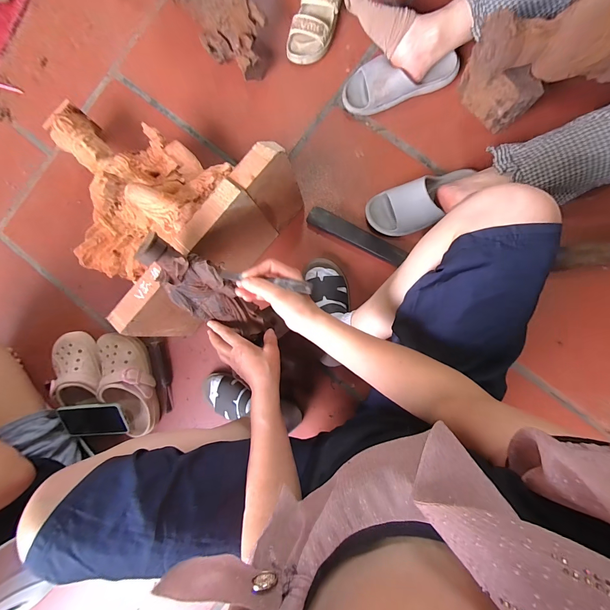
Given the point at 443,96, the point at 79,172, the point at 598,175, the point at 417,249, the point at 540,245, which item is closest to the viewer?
the point at 540,245

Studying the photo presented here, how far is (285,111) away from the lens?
74.8 centimetres

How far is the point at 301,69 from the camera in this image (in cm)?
72.4

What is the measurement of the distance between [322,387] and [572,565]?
0.581 m

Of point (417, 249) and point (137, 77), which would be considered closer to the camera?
point (417, 249)

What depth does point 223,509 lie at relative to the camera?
0.395 metres

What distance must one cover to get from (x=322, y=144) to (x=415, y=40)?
0.258m

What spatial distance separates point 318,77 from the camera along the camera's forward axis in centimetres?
72.5

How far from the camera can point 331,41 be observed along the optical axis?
2.280ft

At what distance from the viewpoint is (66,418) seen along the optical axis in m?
0.696

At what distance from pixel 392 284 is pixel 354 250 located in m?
0.223

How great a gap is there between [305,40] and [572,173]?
0.631m

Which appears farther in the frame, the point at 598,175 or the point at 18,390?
the point at 18,390

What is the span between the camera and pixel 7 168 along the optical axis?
783 mm

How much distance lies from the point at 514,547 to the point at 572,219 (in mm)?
784

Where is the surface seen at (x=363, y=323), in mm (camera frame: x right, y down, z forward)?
(102, 33, 523)

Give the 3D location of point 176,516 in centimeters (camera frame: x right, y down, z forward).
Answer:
(-15.4, 25.4, 35.9)

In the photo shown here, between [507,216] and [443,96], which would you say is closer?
[507,216]

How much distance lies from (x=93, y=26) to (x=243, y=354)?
0.951 m

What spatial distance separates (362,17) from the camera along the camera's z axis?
0.589m

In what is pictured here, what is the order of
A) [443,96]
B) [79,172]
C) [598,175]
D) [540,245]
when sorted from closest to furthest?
[540,245], [598,175], [443,96], [79,172]

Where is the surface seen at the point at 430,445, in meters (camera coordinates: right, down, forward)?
(0.086, 0.097, 0.207)

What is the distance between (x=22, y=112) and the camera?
0.790m
